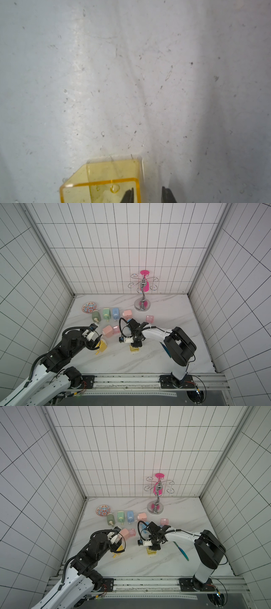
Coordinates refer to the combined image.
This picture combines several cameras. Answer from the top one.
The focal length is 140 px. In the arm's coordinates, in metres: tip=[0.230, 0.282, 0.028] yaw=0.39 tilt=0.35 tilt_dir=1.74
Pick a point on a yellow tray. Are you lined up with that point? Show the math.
Yellow tray: at (101, 198)
Where the gripper would land: (146, 184)
Error right in the picture ≈ -0.033 m
Error up in the picture ≈ -0.007 m
Picture right, in the arm's axes = (cos(yaw), sin(yaw)) = (cos(0.39), sin(0.39)) = (0.925, 0.380)
Picture up, in the arm's axes = (-sin(yaw), cos(yaw)) = (-0.380, 0.925)
Move = error right * picture right + error up * picture up = -0.033 * (0.925, 0.380) + (-0.007) * (-0.380, 0.925) = (-0.028, -0.019) m
Goal = tip + move = (0.230, 0.282) + (-0.028, -0.019) = (0.202, 0.263) m
Distance to move = sqrt((-0.028)^2 + (-0.019)^2) = 0.034 m
Lined up (within 0.02 m)? 0.034 >= 0.02, so no
